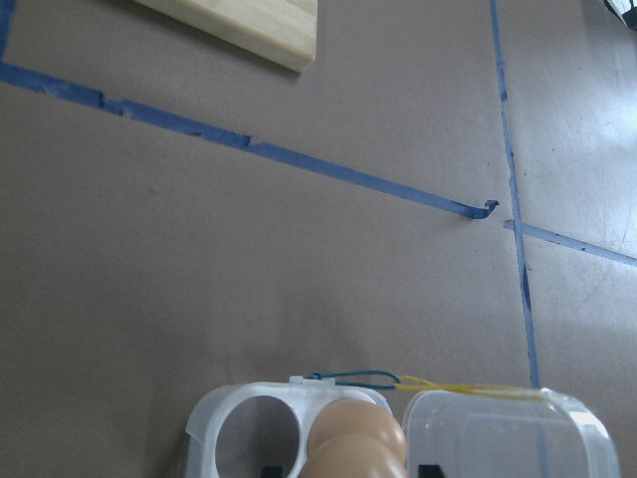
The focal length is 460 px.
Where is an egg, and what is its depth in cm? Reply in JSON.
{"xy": [343, 417], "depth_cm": 21.7}
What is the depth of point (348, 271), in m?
0.298
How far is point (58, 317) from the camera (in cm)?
20.1
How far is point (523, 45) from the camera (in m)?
0.509
